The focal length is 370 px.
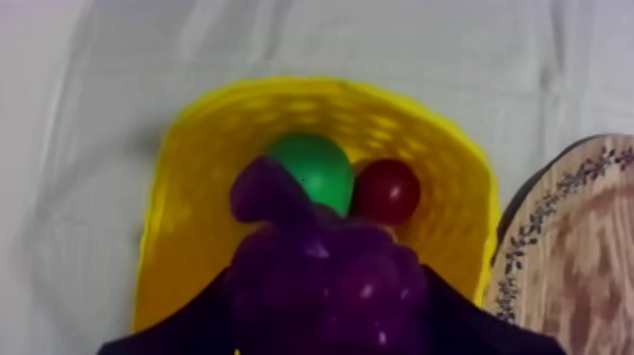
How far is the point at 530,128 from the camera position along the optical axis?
0.292 m

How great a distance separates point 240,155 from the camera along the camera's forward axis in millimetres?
260

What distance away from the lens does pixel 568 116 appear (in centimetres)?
29.0

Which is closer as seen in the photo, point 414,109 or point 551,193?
point 414,109

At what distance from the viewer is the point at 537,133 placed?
0.955 feet

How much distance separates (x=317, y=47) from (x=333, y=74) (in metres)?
0.030

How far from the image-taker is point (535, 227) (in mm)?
281

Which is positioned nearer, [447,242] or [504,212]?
[447,242]

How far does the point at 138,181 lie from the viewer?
325 mm

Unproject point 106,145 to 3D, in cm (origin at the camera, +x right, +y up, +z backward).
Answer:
(-21.9, 3.6, -33.3)

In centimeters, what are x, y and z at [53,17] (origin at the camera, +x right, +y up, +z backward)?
(-33.0, 20.5, -33.5)

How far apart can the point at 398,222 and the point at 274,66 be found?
0.572ft

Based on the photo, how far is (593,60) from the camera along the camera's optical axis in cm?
29.3

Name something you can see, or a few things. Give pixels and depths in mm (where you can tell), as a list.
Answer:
- small red fruit (387, 191): 253 mm
- green pear (311, 168): 229 mm
- grapes (316, 275)

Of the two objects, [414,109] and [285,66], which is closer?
[414,109]

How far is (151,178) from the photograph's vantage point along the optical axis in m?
0.323

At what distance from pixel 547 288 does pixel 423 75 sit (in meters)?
0.226

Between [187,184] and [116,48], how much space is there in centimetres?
23.1
